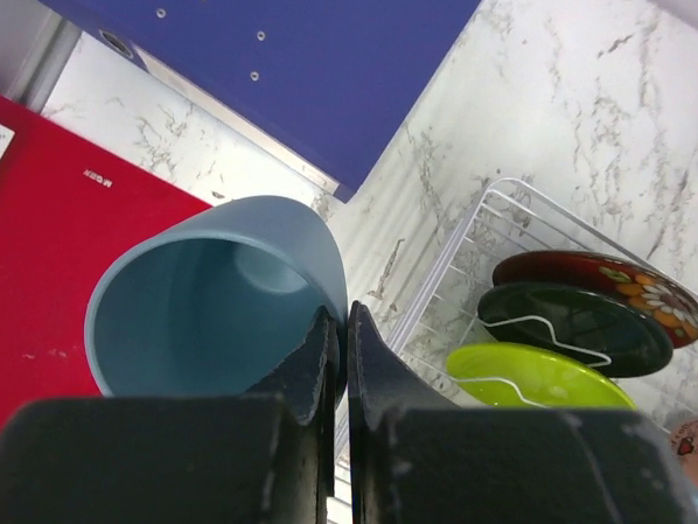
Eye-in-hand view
Estimate the distance from the camera to the spot at 558,12.
around 45.0 cm

whether the spot at 365,349 is farther from the viewer than the spot at 170,360
nope

Which lies at a shorter distance from the camera: the spot at 637,223 or the spot at 67,228?
the spot at 67,228

I'd like the distance from the camera to the spot at 444,327.
around 44.7 cm

Give the depth of the spot at 9,353 relative to the camera.
around 40.3 cm

